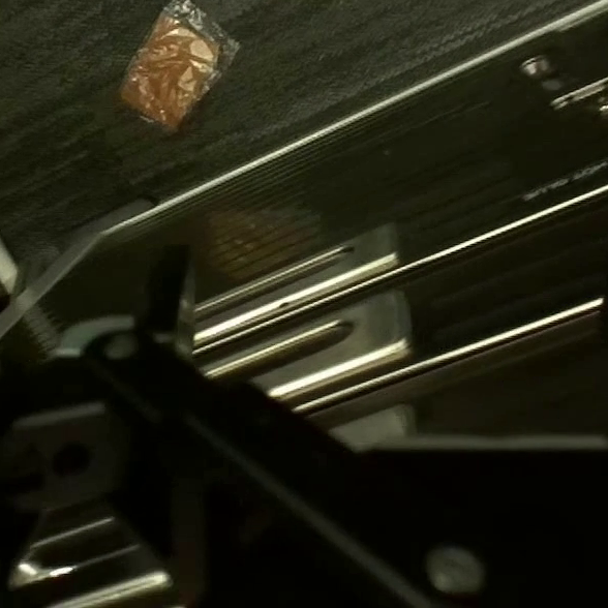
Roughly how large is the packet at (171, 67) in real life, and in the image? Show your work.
Actual span ~ 18.7 cm
Edge pixels: (136, 112), (210, 20)
Apparent span = sqrt((210 - 136)**2 + (112 - 20)**2) = 118 px
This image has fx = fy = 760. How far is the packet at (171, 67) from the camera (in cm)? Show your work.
Distance = focal length * actual span / apparent span = 760 * 18.7 / 118 = 120.4 cm
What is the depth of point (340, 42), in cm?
113.6
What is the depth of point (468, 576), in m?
0.068
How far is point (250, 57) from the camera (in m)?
1.161
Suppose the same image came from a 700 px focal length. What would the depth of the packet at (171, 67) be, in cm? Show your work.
Distance = focal length * actual span / apparent span = 700 * 18.7 / 118 = 110.9 cm
